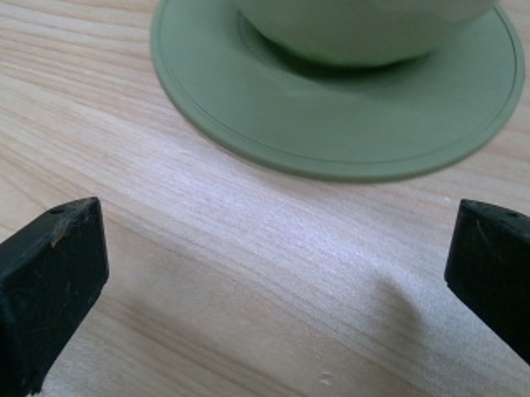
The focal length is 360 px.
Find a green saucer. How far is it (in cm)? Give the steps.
Location: (378, 124)
Endpoints: (164, 87), (519, 96)
Span in pixels = √((519 − 164)² + (96 − 87)²) = 355 px
Actual span ≈ 14.0 cm
Depth = focal length × actual span ÷ span in pixels = 360 × 14.0 ÷ 355 = 14.2 cm
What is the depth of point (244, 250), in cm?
11.3
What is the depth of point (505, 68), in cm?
14.8
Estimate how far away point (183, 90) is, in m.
0.140
